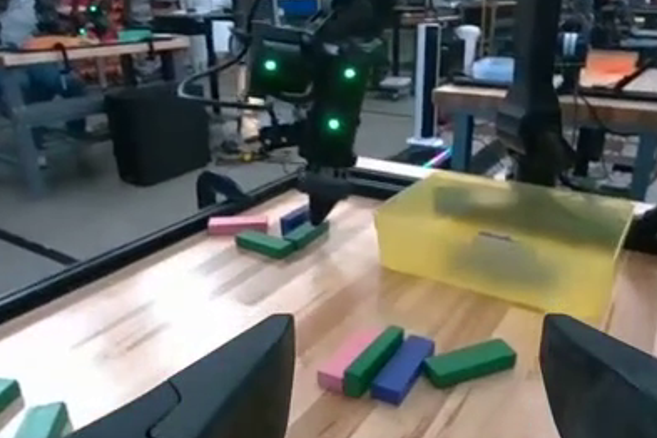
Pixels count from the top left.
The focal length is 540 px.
| the pink block near (x=331, y=370) offset from the gripper tips along pointing direction | 27.0 centimeters. |
| the pink block near (x=331, y=370) left/right of gripper | Left. |
| required lateral move for the green block near (x=473, y=361) | Right. |
| the pink block near (x=331, y=370) offset above or below gripper aim (wrist camera) | 18.0 centimeters down. |
| distance, fingertips to the small purple rectangular block near (x=398, y=375) | 32.5 centimeters. |
